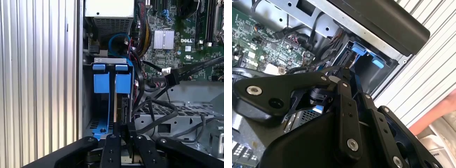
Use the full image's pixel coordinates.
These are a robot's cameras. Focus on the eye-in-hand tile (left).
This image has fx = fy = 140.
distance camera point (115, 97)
19.8 cm
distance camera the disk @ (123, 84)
19.0 cm
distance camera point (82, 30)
17.1 cm
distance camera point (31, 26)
33.9 cm
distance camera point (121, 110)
19.8 cm
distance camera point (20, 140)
36.5 cm
